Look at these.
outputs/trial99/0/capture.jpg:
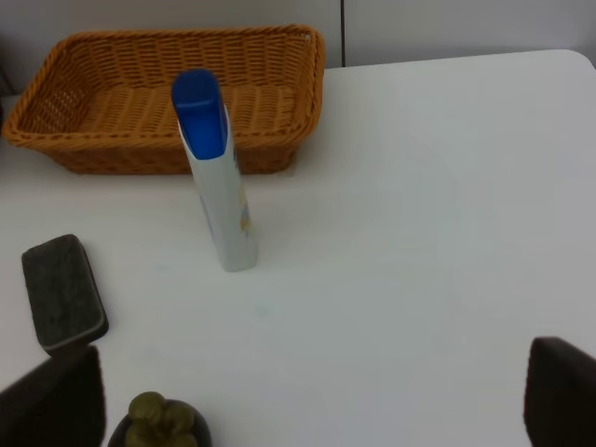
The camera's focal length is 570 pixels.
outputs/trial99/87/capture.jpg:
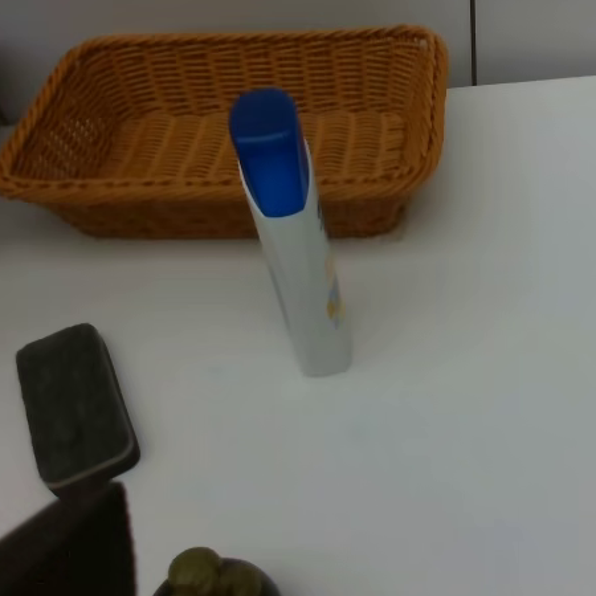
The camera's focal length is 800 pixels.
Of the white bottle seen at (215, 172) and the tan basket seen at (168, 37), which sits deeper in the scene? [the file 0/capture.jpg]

the tan basket

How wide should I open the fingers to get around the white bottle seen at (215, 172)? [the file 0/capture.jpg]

3.2 centimeters

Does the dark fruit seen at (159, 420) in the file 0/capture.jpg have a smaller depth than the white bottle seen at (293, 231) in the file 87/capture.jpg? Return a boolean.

true

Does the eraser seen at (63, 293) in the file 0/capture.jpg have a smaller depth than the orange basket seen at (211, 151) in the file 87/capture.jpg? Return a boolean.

true

